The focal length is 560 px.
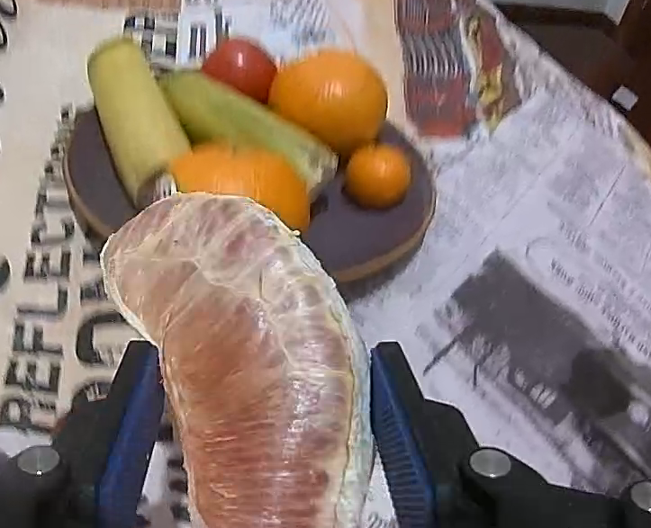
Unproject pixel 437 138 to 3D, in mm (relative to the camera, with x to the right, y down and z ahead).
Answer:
(73, -80, 346)

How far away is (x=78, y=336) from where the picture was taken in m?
0.216

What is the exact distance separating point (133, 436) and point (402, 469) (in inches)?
1.84

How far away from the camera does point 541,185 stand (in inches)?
13.22

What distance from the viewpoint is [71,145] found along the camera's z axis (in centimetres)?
25.4

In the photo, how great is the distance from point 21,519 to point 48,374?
0.516 ft

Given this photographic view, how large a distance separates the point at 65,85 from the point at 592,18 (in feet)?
7.412

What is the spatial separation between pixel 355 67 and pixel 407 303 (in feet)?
0.438

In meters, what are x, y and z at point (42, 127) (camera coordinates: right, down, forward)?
(-0.165, -0.079, 0.287)

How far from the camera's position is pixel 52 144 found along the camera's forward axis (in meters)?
0.278

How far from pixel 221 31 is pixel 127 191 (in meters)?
0.196

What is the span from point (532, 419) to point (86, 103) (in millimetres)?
306

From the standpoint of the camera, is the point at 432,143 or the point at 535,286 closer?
the point at 535,286

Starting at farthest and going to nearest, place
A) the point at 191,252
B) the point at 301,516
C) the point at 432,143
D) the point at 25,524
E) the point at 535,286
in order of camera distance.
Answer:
1. the point at 432,143
2. the point at 535,286
3. the point at 191,252
4. the point at 301,516
5. the point at 25,524

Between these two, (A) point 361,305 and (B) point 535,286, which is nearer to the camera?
(A) point 361,305

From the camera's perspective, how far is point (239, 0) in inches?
15.81

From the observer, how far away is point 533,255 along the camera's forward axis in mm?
301

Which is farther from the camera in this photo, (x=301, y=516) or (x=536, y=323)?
(x=536, y=323)

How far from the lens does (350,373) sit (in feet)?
0.364

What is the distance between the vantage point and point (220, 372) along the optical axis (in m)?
0.111

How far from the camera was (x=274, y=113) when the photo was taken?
29.8cm

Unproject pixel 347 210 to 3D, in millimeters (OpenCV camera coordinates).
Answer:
(11, -27, 286)

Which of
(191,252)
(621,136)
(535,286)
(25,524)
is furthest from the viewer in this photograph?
(621,136)
